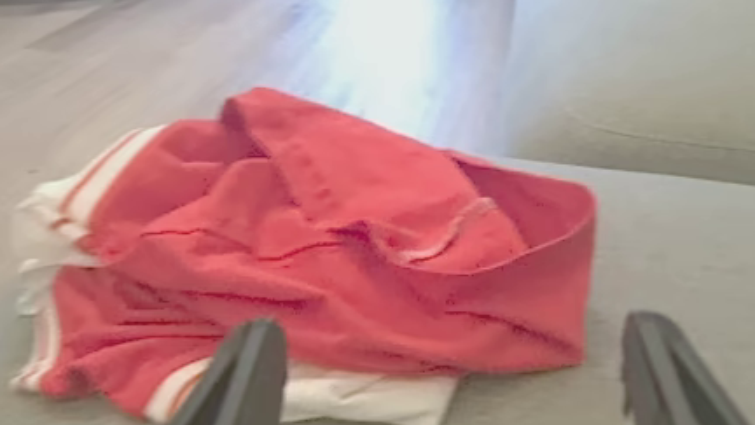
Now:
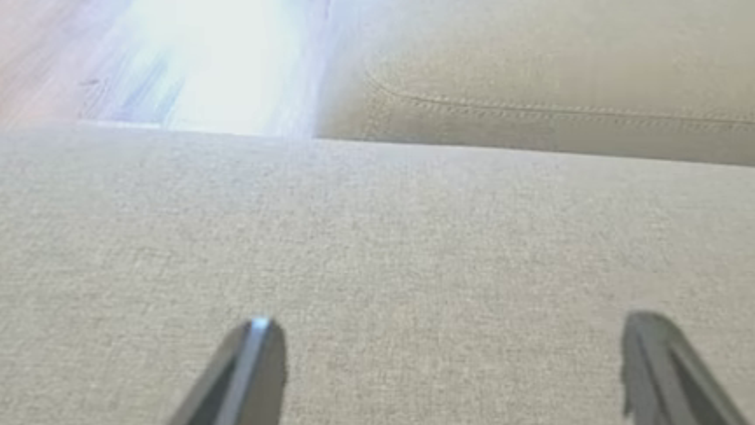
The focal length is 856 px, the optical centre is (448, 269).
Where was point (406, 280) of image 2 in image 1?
[623, 278]
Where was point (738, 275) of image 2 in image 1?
out of view
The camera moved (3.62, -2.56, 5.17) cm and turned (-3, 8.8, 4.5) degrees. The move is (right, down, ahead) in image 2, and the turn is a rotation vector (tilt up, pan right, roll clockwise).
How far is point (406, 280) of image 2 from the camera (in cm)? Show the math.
In image 1: (623, 278)
Lens distortion: small
Corrected for the turn = (623, 278) rotated by (3, -8.8, -4.5) degrees = (488, 225)
Shift in x = 488 - 406 = 82 px
Pixels from centre = 488 - 448 = 40 px
Depth = (focal length * move right - pixels from centre * move ahead) / shift = (856 * 3.62 - 40 * 5.17) / 82 = (3098.72 - 206.8) / 82 = 2891.92 / 82 = 35.3 cm
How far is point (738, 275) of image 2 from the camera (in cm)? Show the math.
In image 1: out of view, so can't triangulate
Depth by eye: about 37.6 cm
